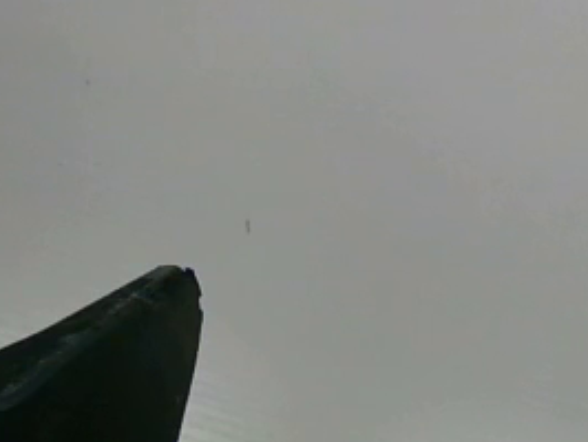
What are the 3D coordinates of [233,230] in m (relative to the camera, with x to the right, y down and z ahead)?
(-0.028, 0.005, 0.434)

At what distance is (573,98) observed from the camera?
1.584 feet

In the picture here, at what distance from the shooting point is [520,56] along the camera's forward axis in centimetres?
48.7

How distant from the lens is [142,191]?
17.12 inches

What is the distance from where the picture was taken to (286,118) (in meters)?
0.456

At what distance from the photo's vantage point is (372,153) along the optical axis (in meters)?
0.455

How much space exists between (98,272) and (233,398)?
8.5 centimetres

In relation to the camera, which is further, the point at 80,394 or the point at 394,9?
the point at 394,9

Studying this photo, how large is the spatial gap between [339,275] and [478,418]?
9.9cm

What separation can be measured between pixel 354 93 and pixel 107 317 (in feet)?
1.167

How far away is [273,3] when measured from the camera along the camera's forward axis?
0.475 meters

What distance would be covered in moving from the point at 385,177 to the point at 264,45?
0.096 m

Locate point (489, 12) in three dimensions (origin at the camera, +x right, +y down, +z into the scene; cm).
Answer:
(11.4, -12.3, 49.3)

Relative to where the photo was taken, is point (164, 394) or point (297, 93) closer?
point (164, 394)

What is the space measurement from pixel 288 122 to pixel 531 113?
0.138 metres

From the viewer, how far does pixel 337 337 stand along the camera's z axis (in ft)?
1.392

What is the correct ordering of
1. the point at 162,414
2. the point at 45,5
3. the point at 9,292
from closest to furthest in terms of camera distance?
1. the point at 162,414
2. the point at 9,292
3. the point at 45,5

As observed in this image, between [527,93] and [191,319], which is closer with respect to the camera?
[191,319]

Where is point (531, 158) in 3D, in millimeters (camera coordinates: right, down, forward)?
(132, -35, 468)

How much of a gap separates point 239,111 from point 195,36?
0.155 feet

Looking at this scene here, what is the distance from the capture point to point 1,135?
43.5 centimetres

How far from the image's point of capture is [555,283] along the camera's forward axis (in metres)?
0.447

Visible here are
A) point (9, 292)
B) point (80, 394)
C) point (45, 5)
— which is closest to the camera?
point (80, 394)
